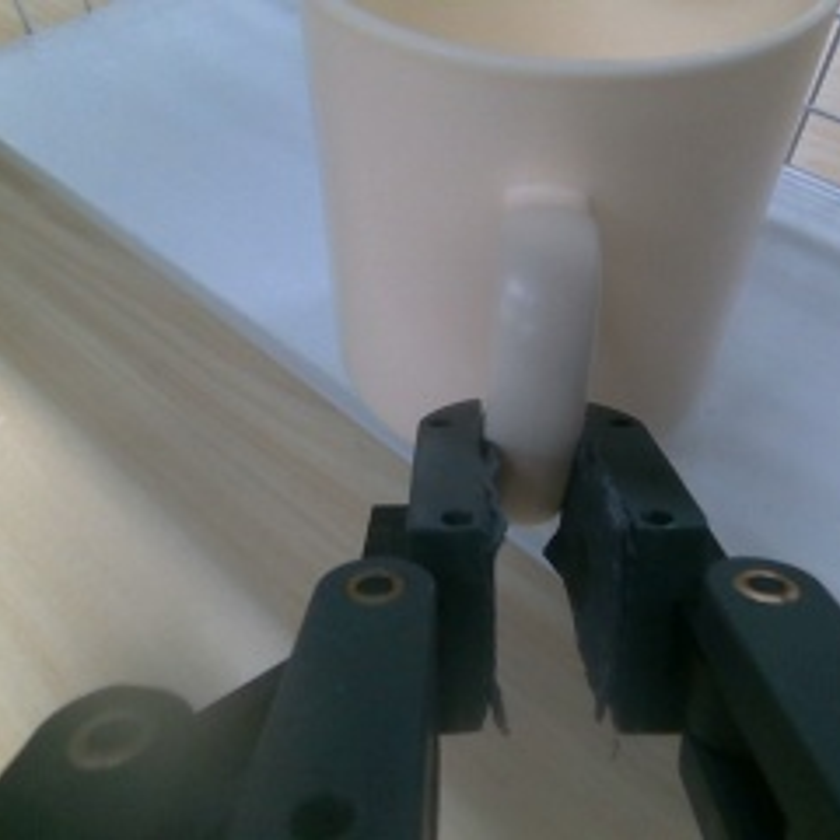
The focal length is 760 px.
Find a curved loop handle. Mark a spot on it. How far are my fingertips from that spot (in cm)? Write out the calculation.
Where the fingertips would meet: at (517, 463), depth ≈ 11.2 cm
Curved loop handle: at (547, 239), depth ≈ 8.3 cm
Forward = object depth - fingertip depth = 8.3 - 11.2 = -2.9 cm
Right of the fingertips ≈ 0.1 cm
Down from the fingertips ≈ -2.6 cm
Straight-line distance = sqrt(forward^2 + right^2 + down^2) = sqrt((-2.9)^2 + 0.1^2 + (-2.6)^2) = 3.9 cm
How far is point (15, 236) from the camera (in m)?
0.24
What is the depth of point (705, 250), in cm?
11.1
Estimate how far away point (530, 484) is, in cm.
9.7
